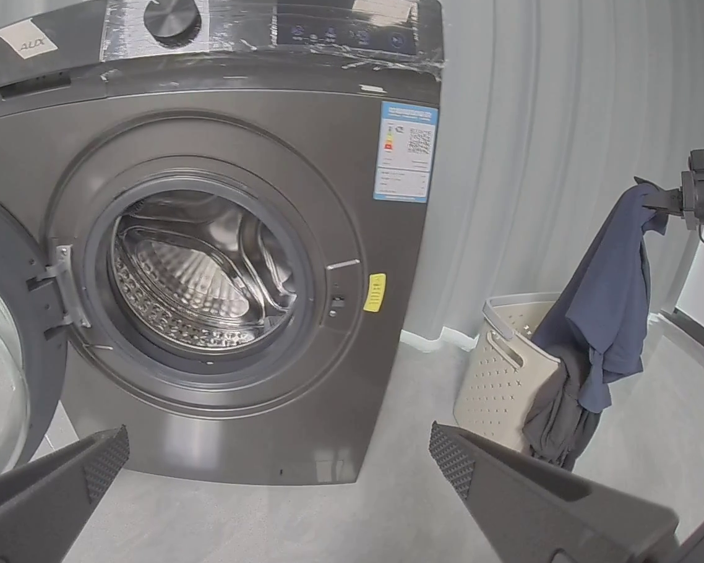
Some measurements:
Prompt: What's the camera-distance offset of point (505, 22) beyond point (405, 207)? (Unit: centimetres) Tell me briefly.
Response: The gap is 42.4 cm.

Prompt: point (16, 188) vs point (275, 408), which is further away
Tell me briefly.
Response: Farther: point (275, 408)

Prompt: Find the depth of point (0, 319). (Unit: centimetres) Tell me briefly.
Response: Roughly 23.1 cm.

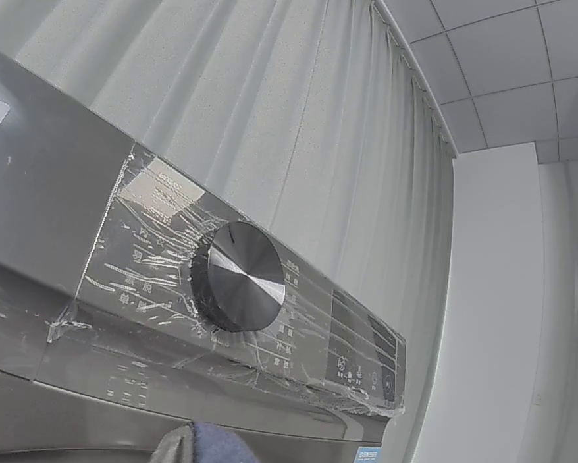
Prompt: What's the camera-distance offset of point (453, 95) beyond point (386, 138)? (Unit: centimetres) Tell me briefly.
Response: The gap is 81.7 cm.

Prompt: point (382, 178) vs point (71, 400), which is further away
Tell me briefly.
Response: Farther: point (382, 178)

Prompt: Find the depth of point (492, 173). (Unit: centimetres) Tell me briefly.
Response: Roughly 274.7 cm.

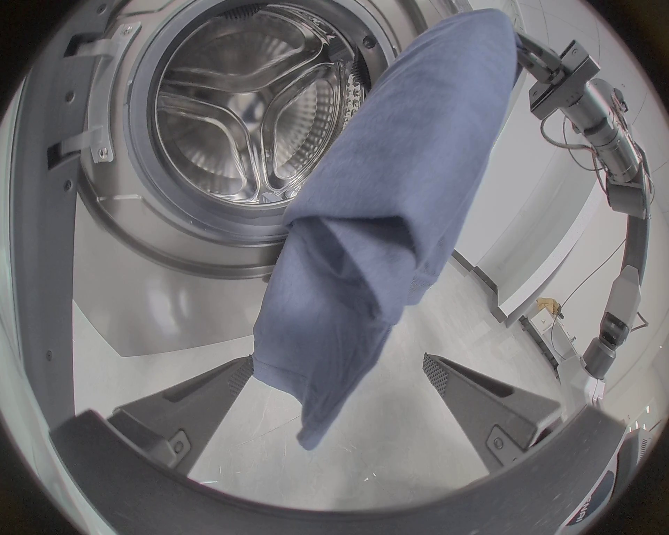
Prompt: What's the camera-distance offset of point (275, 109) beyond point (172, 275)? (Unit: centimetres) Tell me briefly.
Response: The gap is 14.2 cm.

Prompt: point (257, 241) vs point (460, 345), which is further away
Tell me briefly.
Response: Farther: point (460, 345)

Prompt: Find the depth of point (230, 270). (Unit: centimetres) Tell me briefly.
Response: Roughly 24.9 cm.

